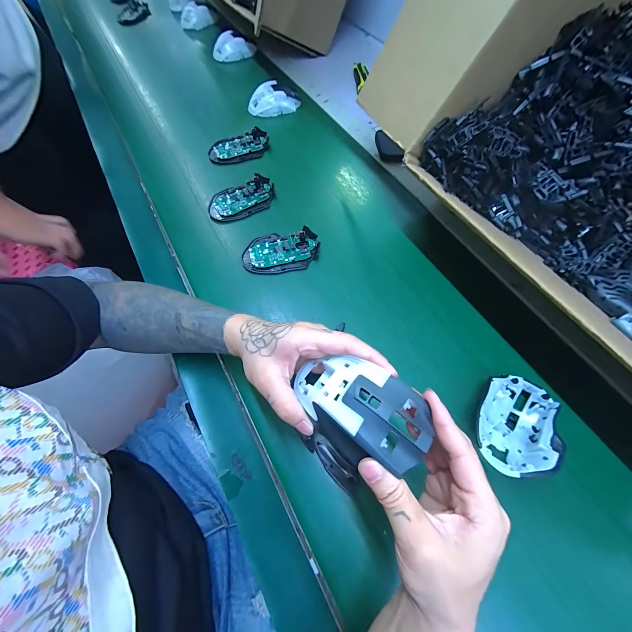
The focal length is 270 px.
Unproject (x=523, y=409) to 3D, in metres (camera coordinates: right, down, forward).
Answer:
(0.239, 0.108, 0.312)

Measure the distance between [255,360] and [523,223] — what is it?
14.99 inches

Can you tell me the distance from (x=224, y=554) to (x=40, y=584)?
0.255 meters

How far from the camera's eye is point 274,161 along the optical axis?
0.514 m

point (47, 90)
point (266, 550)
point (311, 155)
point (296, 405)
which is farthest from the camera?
point (47, 90)

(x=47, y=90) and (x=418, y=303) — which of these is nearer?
(x=418, y=303)

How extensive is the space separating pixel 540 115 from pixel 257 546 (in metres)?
0.569

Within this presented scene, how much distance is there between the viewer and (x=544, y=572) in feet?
0.860

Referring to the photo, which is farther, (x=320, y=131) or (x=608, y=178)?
(x=320, y=131)

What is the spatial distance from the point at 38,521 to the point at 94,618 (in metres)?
0.092

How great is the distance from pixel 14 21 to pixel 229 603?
3.255ft

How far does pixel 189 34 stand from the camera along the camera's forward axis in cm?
74.6

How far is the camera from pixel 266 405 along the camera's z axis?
341 millimetres

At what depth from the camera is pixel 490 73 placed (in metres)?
0.307

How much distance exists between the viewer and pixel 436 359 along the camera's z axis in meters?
0.351

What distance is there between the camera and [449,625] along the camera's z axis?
0.162 metres

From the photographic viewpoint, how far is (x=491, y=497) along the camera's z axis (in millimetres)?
173

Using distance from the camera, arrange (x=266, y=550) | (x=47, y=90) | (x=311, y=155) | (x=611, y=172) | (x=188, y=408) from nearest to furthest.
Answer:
1. (x=266, y=550)
2. (x=611, y=172)
3. (x=188, y=408)
4. (x=311, y=155)
5. (x=47, y=90)

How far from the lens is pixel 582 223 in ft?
1.117

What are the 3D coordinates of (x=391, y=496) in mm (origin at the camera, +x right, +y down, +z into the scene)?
(50, 118, 177)

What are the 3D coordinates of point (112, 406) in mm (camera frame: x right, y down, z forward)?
(-364, 162, 483)

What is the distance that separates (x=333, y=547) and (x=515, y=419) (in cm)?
24.2
